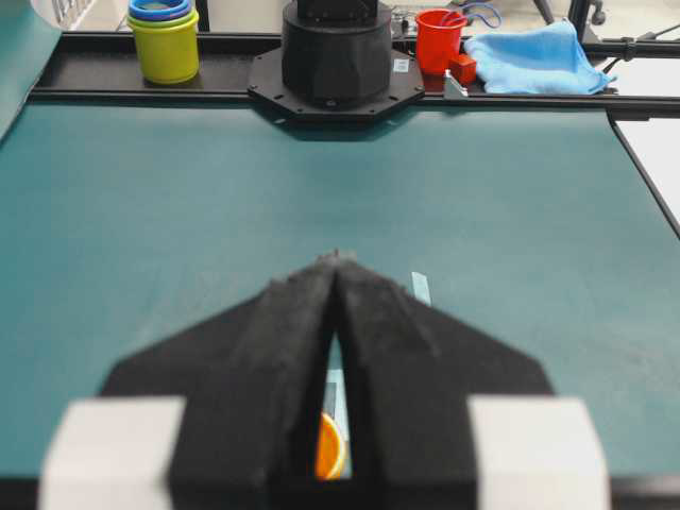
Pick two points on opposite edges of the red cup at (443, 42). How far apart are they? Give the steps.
Physical size ≈ 5.3 cm
Edges: (417, 42), (459, 42)
Size in the image = 459 - 417 = 42 px
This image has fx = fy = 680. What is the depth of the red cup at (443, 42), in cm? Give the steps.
Depth = focal length * physical size / size in the image = 680 * 5.3 / 42 = 85.8 cm
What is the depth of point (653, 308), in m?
0.531
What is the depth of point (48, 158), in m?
0.730
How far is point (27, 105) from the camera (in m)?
0.844
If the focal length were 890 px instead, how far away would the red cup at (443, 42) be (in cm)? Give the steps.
Depth = focal length * physical size / size in the image = 890 * 5.3 / 42 = 112.3 cm
